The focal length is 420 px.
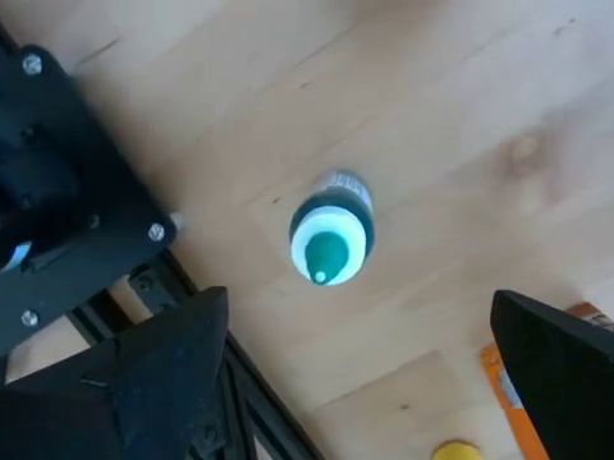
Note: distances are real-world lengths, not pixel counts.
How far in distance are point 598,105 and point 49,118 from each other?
11.52 inches

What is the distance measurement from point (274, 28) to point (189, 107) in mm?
65

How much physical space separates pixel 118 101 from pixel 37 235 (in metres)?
0.091

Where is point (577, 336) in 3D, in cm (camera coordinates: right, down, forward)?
(5.0, 2.0, 7.4)

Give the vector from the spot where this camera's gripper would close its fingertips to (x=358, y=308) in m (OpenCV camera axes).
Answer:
(0.019, 0.030, 0.152)

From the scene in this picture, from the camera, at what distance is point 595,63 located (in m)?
0.206

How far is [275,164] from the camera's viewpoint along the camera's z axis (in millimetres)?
242

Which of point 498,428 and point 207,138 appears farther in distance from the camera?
point 498,428

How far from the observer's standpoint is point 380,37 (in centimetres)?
21.6

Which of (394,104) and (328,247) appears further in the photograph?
(394,104)

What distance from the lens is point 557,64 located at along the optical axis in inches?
8.21

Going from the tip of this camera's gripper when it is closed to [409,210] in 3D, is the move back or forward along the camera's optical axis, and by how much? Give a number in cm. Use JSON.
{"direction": "forward", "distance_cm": 13.1}

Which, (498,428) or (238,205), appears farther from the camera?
(498,428)

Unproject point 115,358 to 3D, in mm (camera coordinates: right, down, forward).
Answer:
(-31, 21, 68)

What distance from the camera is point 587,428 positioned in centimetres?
7.1

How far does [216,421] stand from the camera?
9.02 inches

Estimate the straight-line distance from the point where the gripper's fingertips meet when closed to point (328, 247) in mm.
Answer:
38

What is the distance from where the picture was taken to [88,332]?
0.886 ft

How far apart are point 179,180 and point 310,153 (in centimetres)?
8.1

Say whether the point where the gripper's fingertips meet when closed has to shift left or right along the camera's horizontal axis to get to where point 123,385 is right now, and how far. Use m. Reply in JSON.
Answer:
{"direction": "left", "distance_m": 0.041}

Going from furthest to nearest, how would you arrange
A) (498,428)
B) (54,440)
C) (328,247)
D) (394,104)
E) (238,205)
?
(498,428) → (238,205) → (394,104) → (328,247) → (54,440)

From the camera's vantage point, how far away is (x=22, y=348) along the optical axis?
294 millimetres

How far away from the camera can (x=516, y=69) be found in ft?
0.695

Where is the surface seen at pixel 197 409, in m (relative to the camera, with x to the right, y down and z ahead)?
(-0.024, 0.039, 0.090)

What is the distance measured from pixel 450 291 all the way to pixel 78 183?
0.220 m

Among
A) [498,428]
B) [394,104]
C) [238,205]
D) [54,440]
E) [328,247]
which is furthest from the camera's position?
[498,428]

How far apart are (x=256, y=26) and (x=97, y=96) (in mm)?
103
